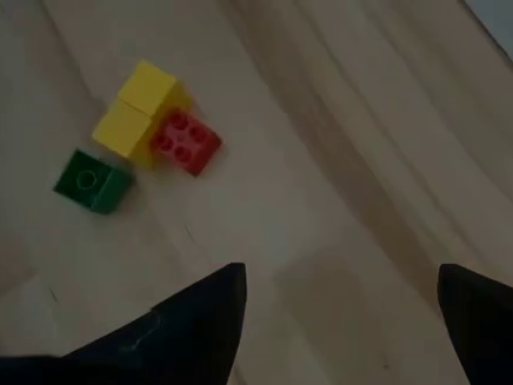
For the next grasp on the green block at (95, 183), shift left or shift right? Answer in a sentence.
To grasp the green block at (95, 183), the jaws have to slide left.
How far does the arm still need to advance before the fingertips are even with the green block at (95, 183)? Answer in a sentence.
Counting only the direction the gripper points, the green block at (95, 183) is ahead of the jaw tips by 13.8 cm.
